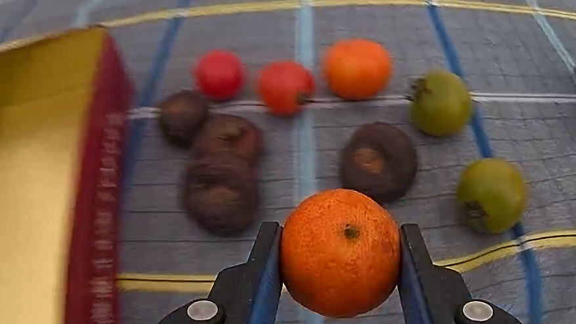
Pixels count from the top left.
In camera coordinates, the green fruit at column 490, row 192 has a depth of 17.4 cm.
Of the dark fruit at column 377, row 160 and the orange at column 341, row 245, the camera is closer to the orange.
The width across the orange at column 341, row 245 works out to 3.1 cm.
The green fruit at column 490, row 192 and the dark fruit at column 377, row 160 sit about 5.6 cm from each other.
